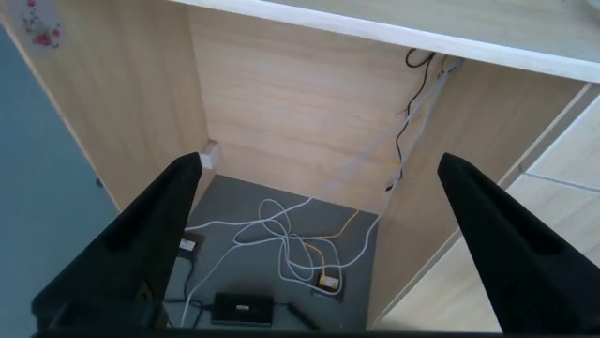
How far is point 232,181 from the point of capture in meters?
1.341

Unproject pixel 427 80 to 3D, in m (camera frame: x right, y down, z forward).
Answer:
(0.344, -0.252, 0.832)

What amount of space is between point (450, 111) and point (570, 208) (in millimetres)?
372

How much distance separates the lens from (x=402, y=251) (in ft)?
2.793

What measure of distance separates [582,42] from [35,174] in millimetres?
1672

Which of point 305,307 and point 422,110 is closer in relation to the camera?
point 422,110

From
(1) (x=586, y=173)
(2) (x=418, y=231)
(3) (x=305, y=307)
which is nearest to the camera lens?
(1) (x=586, y=173)

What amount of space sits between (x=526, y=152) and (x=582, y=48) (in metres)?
0.150

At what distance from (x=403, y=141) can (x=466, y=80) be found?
333 millimetres

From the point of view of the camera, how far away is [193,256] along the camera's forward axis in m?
1.144

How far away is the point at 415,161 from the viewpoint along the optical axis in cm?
93.2

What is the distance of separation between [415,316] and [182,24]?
100.4 centimetres

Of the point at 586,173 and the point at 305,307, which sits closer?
the point at 586,173

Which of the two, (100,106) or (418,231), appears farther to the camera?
(418,231)

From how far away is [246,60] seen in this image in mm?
925

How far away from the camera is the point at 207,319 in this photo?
1011 mm

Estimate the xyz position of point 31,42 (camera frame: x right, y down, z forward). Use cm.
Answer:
(-40.5, -19.9, 46.9)

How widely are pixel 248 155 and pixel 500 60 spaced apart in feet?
3.286

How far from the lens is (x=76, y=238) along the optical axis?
3.804 feet

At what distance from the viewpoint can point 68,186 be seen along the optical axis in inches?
49.88

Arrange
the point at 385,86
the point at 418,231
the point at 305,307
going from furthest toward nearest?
the point at 305,307 → the point at 385,86 → the point at 418,231

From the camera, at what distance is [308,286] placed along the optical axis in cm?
111.0

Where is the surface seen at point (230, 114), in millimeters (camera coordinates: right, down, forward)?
(-241, -211, 1089)
